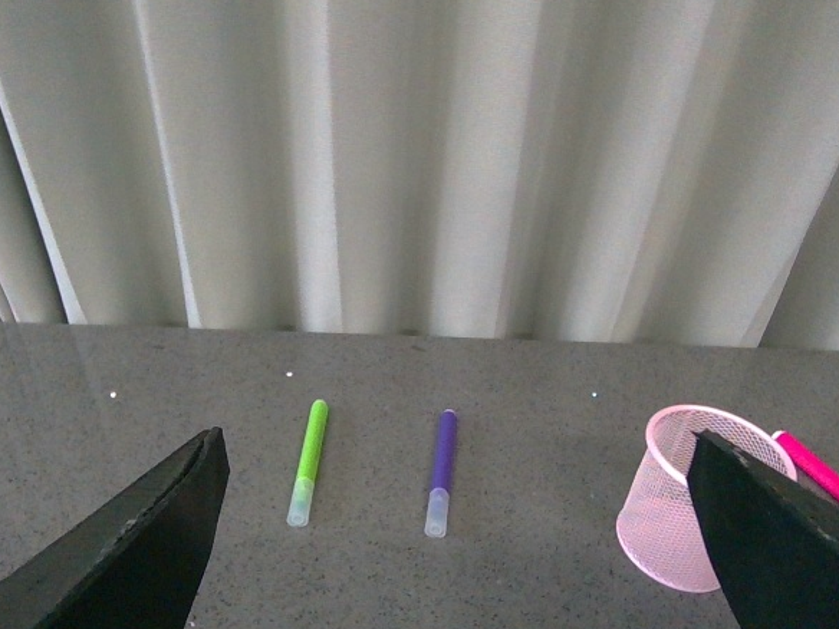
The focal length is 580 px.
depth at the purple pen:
17.2 inches.
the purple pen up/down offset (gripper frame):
10.5 inches down.
